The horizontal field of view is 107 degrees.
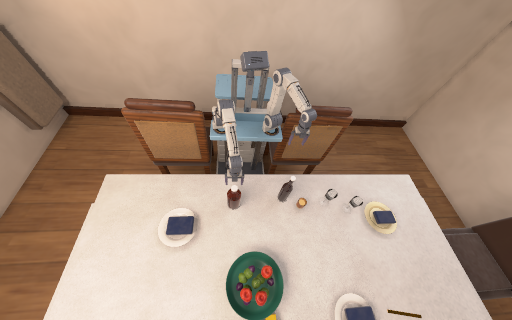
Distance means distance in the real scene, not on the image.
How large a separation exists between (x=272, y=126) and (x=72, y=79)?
101.95 inches

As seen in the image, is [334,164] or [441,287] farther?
[334,164]

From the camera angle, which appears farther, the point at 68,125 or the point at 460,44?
the point at 68,125

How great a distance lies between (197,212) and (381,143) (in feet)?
9.962

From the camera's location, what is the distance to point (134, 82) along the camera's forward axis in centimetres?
236.9

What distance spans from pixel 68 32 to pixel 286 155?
2459 mm

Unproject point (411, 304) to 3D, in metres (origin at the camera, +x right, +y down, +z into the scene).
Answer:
(1.002, 0.931, 1.234)

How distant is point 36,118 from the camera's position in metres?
2.089

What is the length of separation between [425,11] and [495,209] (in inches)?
90.29

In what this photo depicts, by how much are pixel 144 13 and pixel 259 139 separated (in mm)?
1658

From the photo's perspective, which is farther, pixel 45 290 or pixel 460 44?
pixel 460 44

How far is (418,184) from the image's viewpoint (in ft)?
8.905

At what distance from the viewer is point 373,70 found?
2.442 m

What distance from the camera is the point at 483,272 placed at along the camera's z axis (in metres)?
1.600

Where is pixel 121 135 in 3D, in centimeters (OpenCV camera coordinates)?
(-180.8, -32.9, 257.7)

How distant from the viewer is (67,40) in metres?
1.938

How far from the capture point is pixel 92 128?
101.70 inches

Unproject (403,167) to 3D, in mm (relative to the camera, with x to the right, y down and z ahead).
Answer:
(2198, 112, 2855)

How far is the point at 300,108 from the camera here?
41.47 inches

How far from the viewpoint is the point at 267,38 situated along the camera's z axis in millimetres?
2043

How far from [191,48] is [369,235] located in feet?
8.035

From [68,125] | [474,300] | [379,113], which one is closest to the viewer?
[474,300]

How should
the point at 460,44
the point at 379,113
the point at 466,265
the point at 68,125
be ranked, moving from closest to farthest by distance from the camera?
1. the point at 466,265
2. the point at 460,44
3. the point at 68,125
4. the point at 379,113
